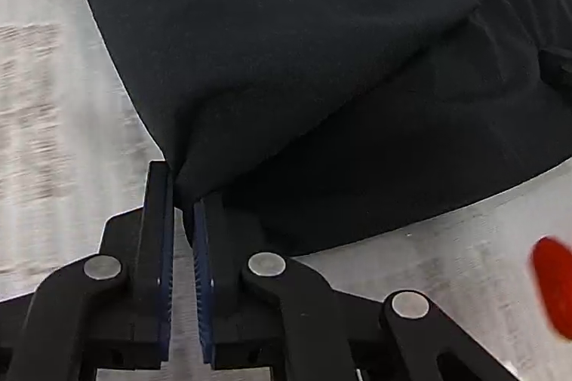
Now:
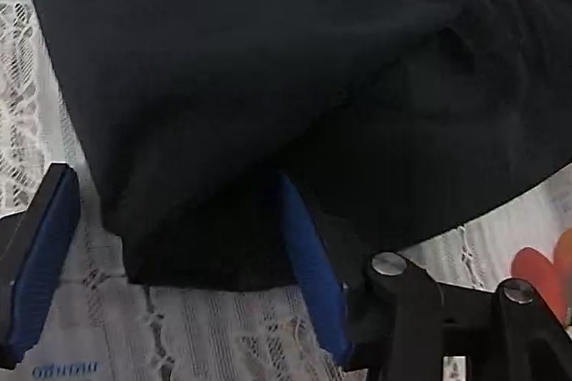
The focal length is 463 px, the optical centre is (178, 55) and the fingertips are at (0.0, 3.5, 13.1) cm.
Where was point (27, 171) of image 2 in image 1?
[58, 168]
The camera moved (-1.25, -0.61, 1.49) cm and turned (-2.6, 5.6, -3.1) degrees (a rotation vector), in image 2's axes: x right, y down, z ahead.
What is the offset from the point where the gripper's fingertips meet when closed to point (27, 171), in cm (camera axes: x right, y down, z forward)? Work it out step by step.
In image 1: (58, 168)
Lens distortion: noticeable, but triangulation still works here
With the camera's turn undone = (58, 168) rotated by (2.6, -5.6, 3.1) degrees = (4, 141)
Disparity in y = 141 - 171 = -30 px
Pixels from centre = 141 - 55 = 86 px
Depth = (focal length × move down - pixels from centre × move ahead) / disparity = (463 × (-0.61) - 86 × 1.49) / (-30) = (-282.43 - 128.14) / (-30) = -410.57 / (-30) = 13.7 cm
Right of the camera ≈ -4.8 cm
Down from the camera ≈ 3.7 cm
From the fingertips = (right, down, depth) - fingertips = (-4.8, 3.7, 13.7) - (0.0, 3.5, 13.1) = (-4.8, 0.2, 0.6) cm
Between the fingers? maybe
